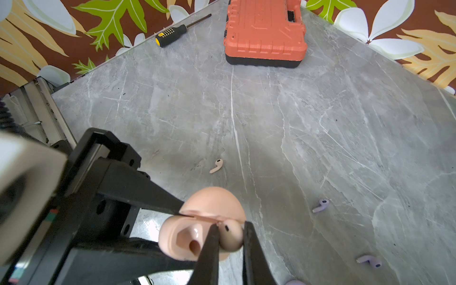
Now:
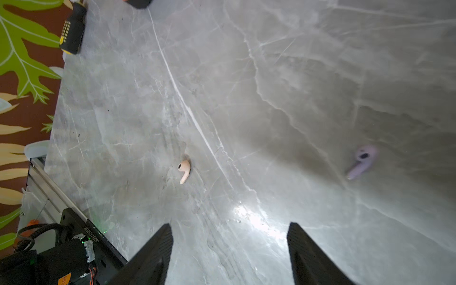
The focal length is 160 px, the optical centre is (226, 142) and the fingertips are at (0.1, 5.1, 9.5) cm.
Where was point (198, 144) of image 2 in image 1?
[233, 154]
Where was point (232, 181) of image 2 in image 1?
[248, 187]
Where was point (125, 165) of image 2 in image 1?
[162, 138]
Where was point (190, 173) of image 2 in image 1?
[219, 169]
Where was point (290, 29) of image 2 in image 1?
[305, 129]
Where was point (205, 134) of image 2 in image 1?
[240, 151]
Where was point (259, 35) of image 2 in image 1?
[290, 121]
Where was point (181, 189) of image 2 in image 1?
[206, 177]
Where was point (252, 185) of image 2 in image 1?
[260, 195]
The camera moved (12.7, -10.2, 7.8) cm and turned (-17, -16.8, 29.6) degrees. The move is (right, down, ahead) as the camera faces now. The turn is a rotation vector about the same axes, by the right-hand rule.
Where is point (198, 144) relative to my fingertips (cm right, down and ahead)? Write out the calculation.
Match in image 1: (233, 154)
Lens distortion: small
Corrected for the turn = (233, 154) rotated by (17, 16.8, -29.6) degrees = (274, 89)
Parallax in x = 274 - 198 = 76 px
Pixels from centre = 274 - 226 = 48 px
Depth = (focal length * move right - pixels from centre * move ahead) / parallax = (160 * 12.7 - 48 * 7.8) / 76 = (2032 - 374.4) / 76 = 1657.6 / 76 = 21.8 cm
Right of the camera = (x - centre x) * depth / focal length = (198 - 226) * 21.8 / 160 = -3.8 cm
Down from the camera = (y - centre y) * depth / focal length = (144 - 142) * 21.8 / 160 = 0.3 cm
From the fingertips = (right, down, depth) - fingertips = (-3.8, 0.3, 21.8) - (0.1, 5.1, 9.5) = (-3.9, -4.8, 12.3) cm
Would the fingertips close on that exact spot? no
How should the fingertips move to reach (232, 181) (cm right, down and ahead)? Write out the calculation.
Match in image 1: (248, 187)
Lens distortion: small
Corrected for the turn = (248, 187) rotated by (17, 16.8, -29.6) degrees = (305, 112)
Parallax in x = 305 - 232 = 73 px
Pixels from centre = 305 - 226 = 79 px
Depth = (focal length * move right - pixels from centre * move ahead) / parallax = (160 * 12.7 - 79 * 7.8) / 73 = (2032 - 616.2) / 73 = 1415.8 / 73 = 19.4 cm
Right of the camera: about 0.7 cm
Down from the camera: about 4.4 cm
From the fingertips = (right, down, depth) - fingertips = (0.7, 4.4, 19.4) - (0.1, 5.1, 9.5) = (0.6, -0.7, 9.9) cm
Would the fingertips close on that exact spot? no
